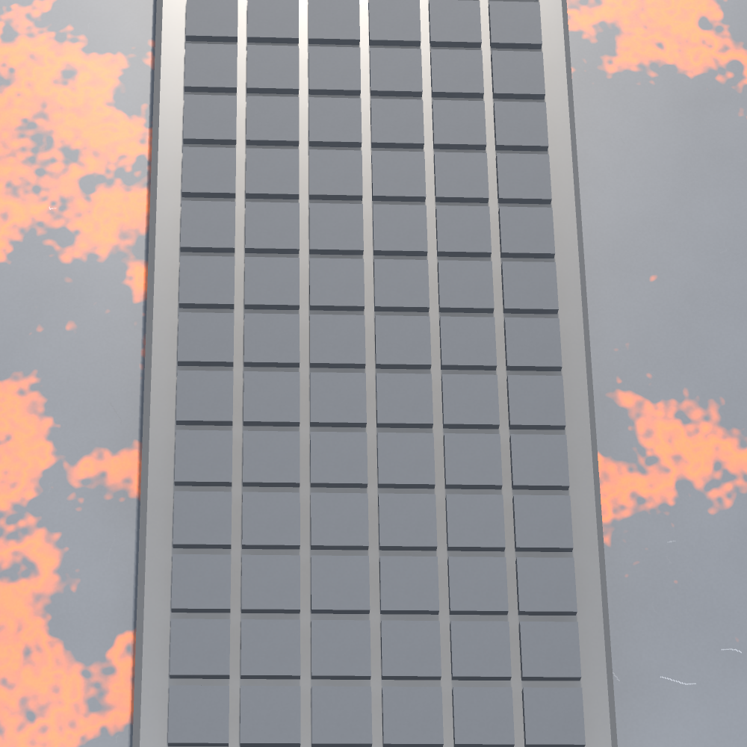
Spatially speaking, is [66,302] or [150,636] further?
[66,302]

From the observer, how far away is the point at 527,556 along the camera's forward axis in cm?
64.6

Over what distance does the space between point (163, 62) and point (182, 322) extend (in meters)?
0.094

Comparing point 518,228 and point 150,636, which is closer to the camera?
point 150,636

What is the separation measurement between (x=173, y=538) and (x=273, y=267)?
0.091 m

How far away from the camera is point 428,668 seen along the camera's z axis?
626mm

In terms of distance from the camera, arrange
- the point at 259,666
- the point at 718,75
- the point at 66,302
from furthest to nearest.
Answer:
the point at 718,75 > the point at 66,302 > the point at 259,666

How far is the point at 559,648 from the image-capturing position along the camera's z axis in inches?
24.85

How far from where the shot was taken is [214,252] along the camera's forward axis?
685mm

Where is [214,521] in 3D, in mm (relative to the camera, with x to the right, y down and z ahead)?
(-44, 41, 642)

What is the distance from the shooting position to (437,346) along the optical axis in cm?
67.6

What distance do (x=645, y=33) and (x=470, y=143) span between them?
83mm

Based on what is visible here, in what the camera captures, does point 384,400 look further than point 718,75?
No

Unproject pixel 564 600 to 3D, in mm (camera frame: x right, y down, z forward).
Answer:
(52, 63, 638)

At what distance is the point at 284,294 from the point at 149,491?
0.239ft

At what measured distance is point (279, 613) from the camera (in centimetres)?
63.4

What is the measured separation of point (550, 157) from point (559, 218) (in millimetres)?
22

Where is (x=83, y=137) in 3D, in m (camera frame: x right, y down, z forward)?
(-0.090, -0.073, 0.718)

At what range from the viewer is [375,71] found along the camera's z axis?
71.6cm

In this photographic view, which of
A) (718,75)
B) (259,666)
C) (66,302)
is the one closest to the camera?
(259,666)

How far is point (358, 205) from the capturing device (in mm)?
693

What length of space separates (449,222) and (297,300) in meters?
0.053

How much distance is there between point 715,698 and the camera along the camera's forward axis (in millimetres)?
645
